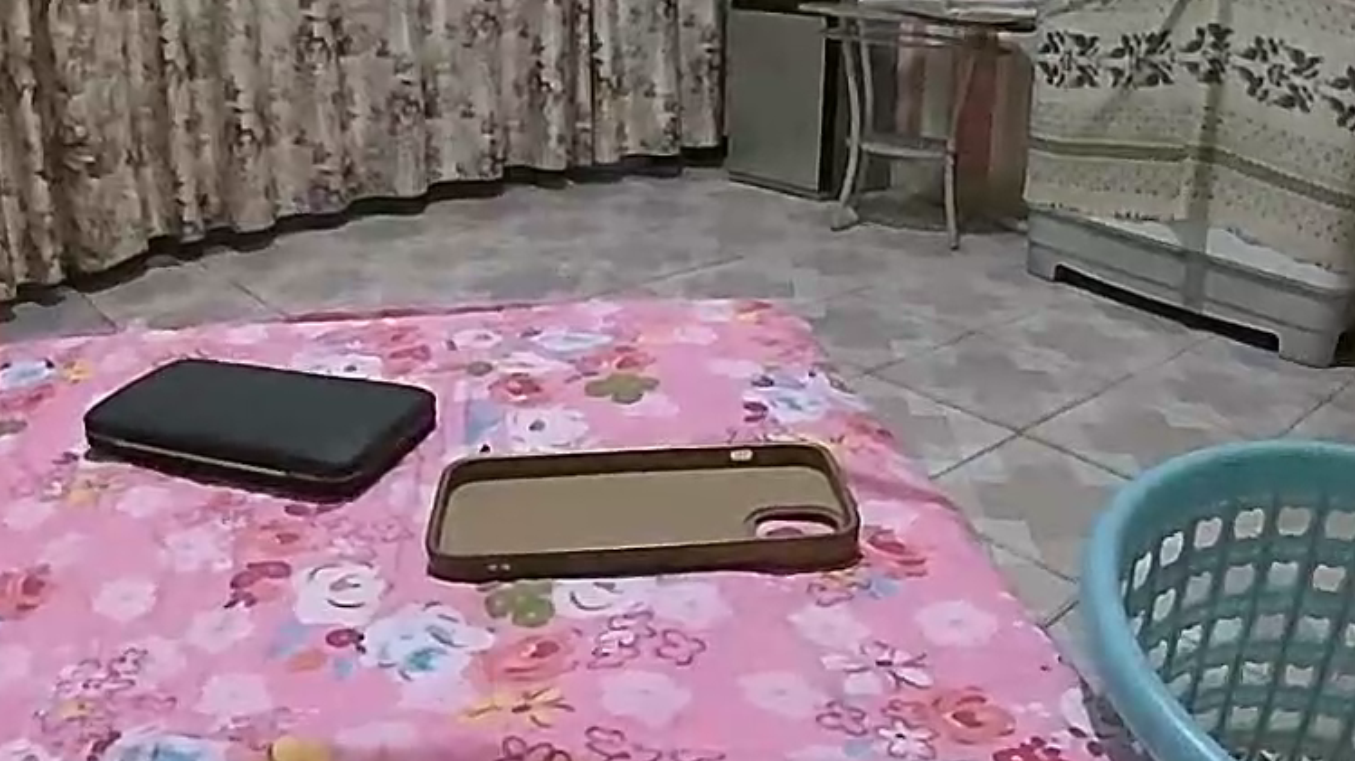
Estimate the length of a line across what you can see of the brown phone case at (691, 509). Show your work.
True size ≈ 15.6 cm
Edges: (431, 518), (854, 504)
Size in pixels = √((854 - 431)² + (518 - 504)²) = 423 px
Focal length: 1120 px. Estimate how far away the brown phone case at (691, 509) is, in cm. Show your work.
Distance = focal length × true size / size in pixels = 1120 × 15.6 / 423 = 41.3 cm
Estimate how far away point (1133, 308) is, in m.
2.175
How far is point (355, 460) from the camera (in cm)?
41.9
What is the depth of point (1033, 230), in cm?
231.9
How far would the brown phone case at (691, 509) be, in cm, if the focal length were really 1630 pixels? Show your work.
Distance = focal length × true size / size in pixels = 1630 × 15.6 / 423 = 60.1 cm
